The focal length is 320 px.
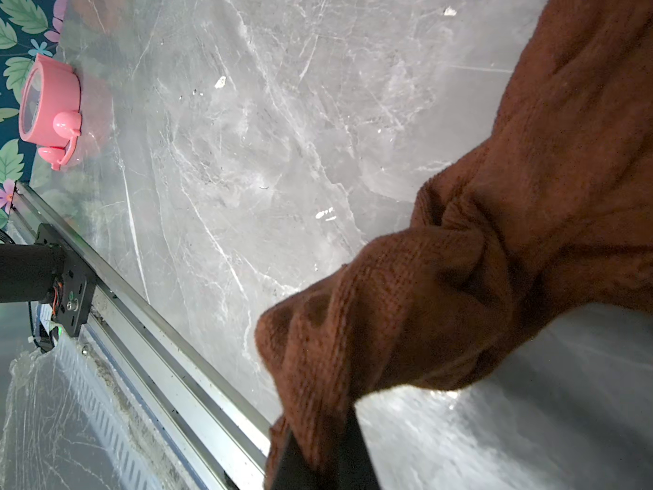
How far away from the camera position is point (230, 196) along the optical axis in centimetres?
22.9

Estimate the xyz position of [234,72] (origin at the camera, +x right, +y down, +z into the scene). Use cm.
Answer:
(-7.1, -12.4, 23.4)

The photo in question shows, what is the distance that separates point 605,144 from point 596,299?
0.047 metres

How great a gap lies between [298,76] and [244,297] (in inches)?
5.52

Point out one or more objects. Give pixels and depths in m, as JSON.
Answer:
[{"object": "brown cloth", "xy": [584, 168], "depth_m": 0.106}]

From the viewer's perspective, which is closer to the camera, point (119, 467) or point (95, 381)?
point (119, 467)

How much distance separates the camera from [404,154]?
15.9 centimetres

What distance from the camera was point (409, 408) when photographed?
15.4 cm

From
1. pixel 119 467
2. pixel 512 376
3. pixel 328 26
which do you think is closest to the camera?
pixel 512 376

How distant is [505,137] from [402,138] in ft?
0.168

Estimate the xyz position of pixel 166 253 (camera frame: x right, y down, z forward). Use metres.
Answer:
(-0.140, 0.006, 0.272)

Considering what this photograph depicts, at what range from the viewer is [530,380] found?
129 millimetres

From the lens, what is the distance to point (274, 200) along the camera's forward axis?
20.5 centimetres

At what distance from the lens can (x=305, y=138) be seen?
0.192m

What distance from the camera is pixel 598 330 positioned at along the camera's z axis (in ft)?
0.388

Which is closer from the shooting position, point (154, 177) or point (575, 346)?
point (575, 346)

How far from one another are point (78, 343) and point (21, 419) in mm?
216

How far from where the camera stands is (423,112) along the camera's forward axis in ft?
0.505
